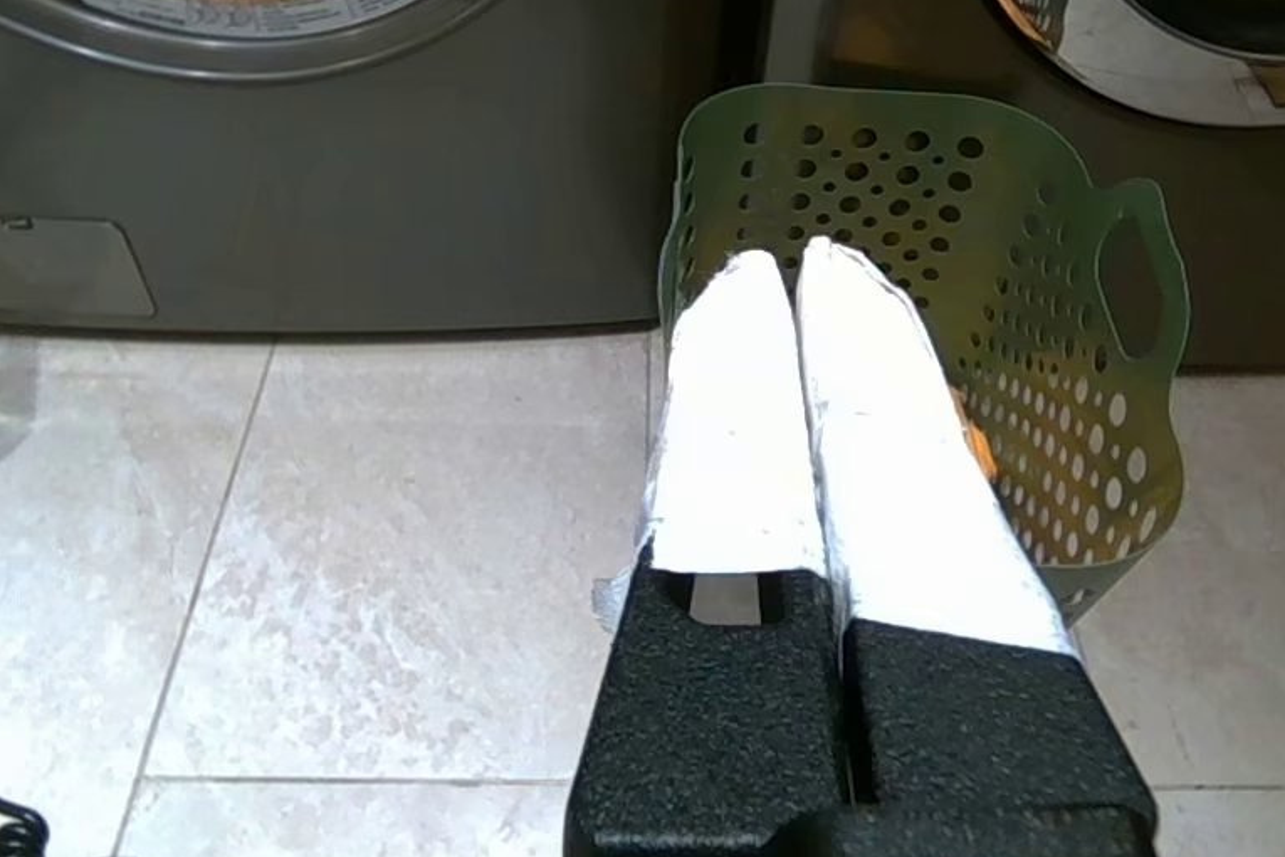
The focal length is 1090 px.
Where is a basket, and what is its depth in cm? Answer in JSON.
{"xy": [939, 182], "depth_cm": 83.0}
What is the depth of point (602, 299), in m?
0.993
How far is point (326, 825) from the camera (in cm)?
71.2
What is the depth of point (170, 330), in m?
0.987
